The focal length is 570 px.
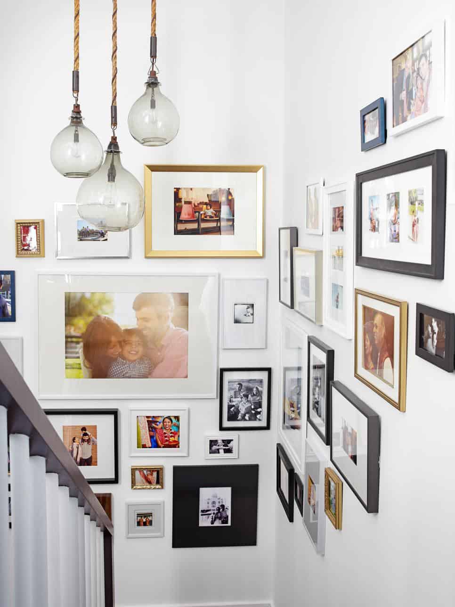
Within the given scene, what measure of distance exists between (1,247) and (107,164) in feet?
3.78

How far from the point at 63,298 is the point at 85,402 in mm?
481

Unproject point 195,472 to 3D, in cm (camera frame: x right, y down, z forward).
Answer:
(-15, 78, 264)

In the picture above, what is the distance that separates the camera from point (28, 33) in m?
2.42

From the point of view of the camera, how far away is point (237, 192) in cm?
253

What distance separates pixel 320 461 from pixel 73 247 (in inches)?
55.3

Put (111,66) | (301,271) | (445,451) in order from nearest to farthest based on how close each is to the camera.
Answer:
(445,451), (301,271), (111,66)

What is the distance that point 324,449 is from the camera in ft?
5.93

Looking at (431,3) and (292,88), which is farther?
(292,88)

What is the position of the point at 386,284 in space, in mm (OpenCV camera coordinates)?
(347, -41, 1249)

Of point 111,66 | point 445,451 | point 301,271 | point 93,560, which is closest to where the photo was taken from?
point 445,451

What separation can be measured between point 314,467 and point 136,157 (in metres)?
1.49

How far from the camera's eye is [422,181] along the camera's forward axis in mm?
1030

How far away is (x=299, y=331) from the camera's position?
7.06 ft

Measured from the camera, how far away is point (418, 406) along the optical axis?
3.59 ft

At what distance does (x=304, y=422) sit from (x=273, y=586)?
1109mm

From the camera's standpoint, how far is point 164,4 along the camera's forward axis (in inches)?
96.5

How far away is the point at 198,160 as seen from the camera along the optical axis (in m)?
2.52

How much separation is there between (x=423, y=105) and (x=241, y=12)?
1.73 m

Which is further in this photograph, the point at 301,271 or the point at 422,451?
the point at 301,271

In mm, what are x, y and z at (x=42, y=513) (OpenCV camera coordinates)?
(-282, 319, 869)

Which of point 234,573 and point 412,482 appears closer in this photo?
point 412,482

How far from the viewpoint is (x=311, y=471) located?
1.94 metres
